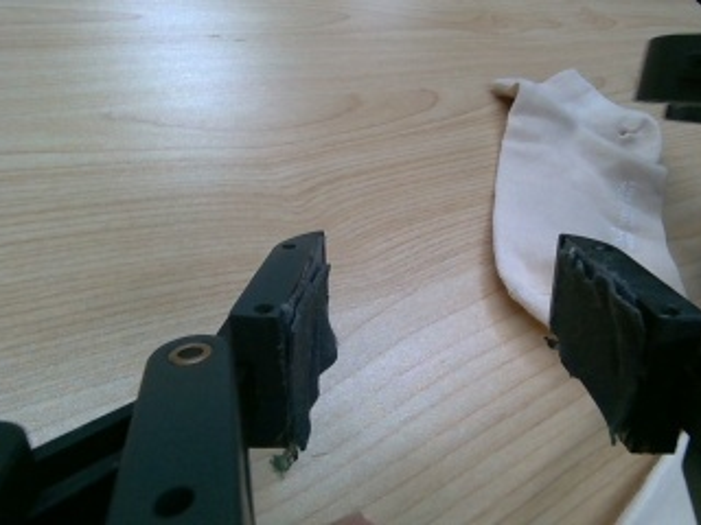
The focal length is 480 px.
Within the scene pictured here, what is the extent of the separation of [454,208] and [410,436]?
0.093 meters

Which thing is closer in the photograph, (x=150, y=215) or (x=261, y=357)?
(x=261, y=357)

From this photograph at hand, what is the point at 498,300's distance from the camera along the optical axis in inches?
6.53

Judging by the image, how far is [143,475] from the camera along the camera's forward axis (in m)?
0.052

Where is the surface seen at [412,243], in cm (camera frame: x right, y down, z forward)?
(2.3, -0.7, 17.1)

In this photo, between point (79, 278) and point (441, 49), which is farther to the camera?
point (441, 49)

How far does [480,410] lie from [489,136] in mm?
136

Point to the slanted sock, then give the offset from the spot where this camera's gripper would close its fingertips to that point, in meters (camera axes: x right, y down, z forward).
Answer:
(575, 187), offset (0.084, -0.042, 0.102)

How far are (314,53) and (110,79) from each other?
0.288 ft

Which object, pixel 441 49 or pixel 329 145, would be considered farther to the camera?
pixel 441 49

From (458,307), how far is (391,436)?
0.051 meters

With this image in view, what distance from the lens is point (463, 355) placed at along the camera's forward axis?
149 millimetres

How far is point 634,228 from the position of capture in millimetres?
206

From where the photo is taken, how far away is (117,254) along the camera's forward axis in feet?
0.459

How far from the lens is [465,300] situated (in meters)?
0.162

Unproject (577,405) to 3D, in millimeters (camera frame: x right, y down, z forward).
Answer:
(75, 47, 149)

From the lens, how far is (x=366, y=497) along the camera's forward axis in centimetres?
11.9

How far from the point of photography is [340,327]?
0.144 metres
